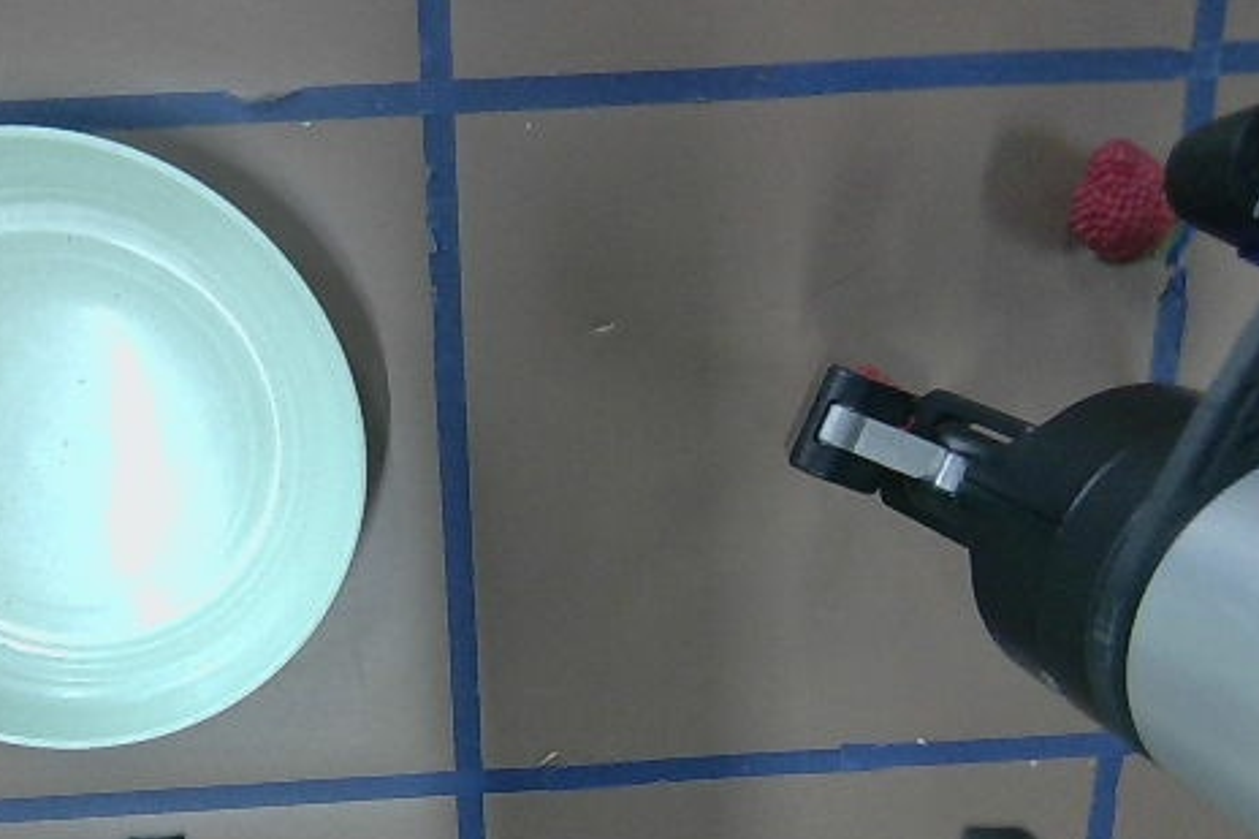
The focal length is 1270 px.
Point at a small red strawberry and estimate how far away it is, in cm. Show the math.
Position in the image: (1119, 213)
Opposite edges: (1083, 178), (1169, 235)
Span in pixels = √((1169 - 1083)² + (235 - 178)²) = 103 px
Real span ≈ 3.1 cm
Distance from the camera = focal length × real span / span in pixels = 1270 × 3.1 / 103 = 38.2 cm
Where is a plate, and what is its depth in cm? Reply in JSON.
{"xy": [39, 419], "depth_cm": 41.3}
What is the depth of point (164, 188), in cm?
37.8
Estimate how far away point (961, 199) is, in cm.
40.7
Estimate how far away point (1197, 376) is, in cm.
42.8
